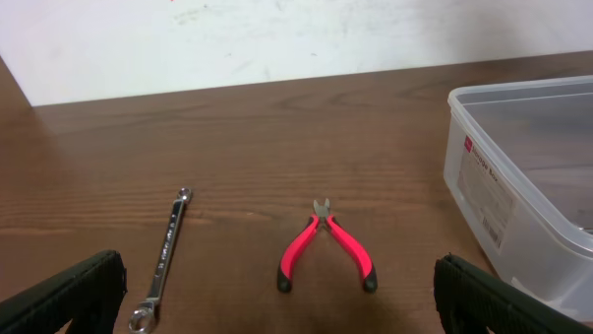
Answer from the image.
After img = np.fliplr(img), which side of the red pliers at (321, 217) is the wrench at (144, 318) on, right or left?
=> right
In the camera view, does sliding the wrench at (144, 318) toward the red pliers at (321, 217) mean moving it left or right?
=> right
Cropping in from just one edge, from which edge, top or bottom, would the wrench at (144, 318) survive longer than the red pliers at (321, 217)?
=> top
